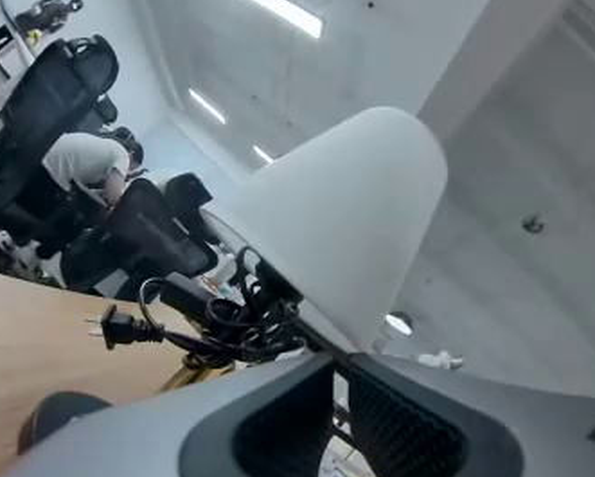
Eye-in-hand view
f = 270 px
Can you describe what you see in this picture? A tilted view of an office shows a large white cone-shaped object in front of the gripper, with black cables and a plug on a wooden surface, and a person in a white shirt among black office chairs behind.
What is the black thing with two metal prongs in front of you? An electrical plug
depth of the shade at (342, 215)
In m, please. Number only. 0.15
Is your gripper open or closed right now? Mostly closed, with a narrow gap
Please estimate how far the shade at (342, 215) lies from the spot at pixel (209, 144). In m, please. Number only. 7.00
